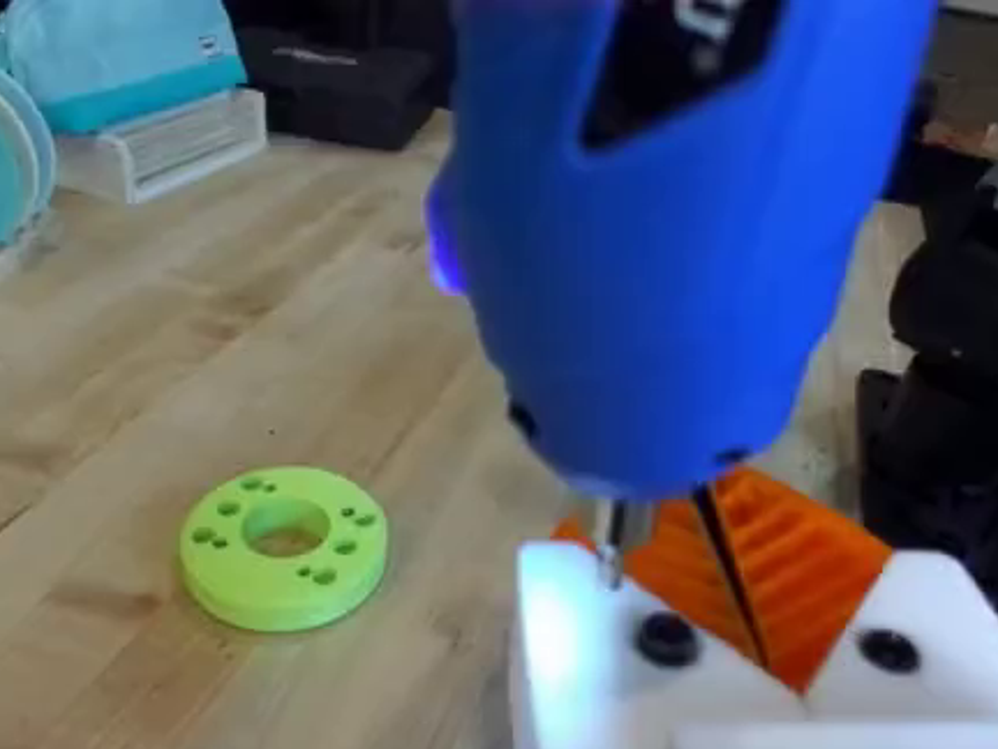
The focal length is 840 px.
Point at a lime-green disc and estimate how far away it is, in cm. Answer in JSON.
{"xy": [287, 528], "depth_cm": 38.7}
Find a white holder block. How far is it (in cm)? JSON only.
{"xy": [128, 162], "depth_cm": 65.1}
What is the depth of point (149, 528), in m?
0.39
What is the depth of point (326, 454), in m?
0.44
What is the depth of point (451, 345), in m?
0.55
